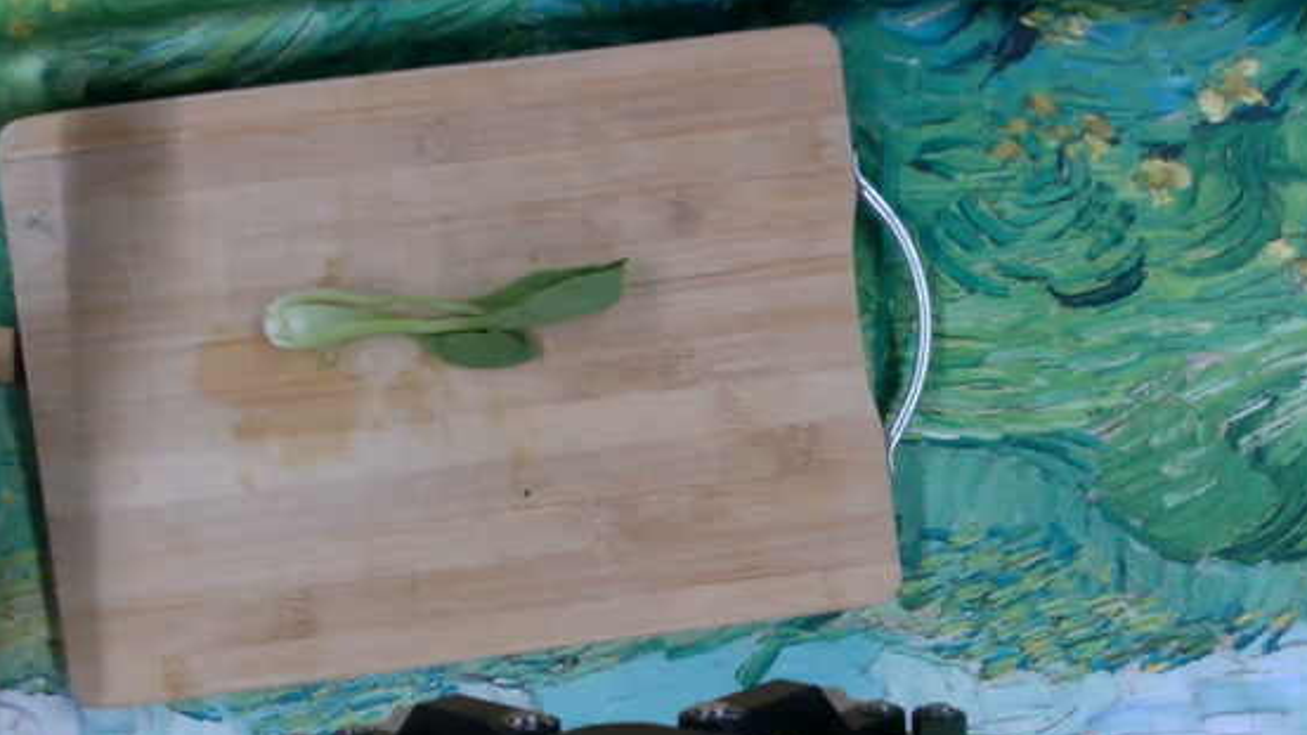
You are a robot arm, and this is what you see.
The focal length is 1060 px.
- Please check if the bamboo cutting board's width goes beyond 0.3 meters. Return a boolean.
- false
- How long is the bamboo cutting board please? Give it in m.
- 0.326 meters
